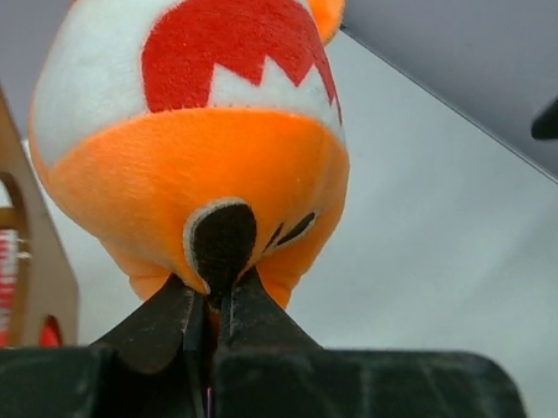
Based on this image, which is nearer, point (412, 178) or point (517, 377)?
point (517, 377)

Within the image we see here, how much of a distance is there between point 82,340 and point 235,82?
0.459 meters

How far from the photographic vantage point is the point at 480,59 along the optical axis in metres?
0.781

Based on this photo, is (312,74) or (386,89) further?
(386,89)

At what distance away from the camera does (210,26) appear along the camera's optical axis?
10.4 centimetres

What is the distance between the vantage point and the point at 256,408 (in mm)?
31

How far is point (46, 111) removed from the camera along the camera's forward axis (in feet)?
0.346

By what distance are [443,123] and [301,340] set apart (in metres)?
0.756

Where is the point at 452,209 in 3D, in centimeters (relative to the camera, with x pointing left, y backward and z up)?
(-22.9, -66.4, -0.1)

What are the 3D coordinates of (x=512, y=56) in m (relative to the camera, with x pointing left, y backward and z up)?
(-0.346, -0.741, 0.227)

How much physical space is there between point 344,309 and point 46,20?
0.489 metres

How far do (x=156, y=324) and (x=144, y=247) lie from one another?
24 mm

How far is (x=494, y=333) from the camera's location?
560 millimetres

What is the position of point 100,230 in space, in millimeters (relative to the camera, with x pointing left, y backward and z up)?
(41, -108, -5)

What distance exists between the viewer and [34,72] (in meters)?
0.592

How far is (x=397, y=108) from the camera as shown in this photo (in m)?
0.782

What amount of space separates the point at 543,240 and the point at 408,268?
19.8 centimetres

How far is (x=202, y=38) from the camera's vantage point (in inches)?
4.03

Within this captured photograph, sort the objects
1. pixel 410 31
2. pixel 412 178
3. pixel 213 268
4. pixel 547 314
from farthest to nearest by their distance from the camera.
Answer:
pixel 410 31
pixel 412 178
pixel 547 314
pixel 213 268

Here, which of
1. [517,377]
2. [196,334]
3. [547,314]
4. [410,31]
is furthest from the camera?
[410,31]

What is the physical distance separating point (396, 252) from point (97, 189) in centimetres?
54.3

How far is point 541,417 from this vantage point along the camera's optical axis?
0.509m
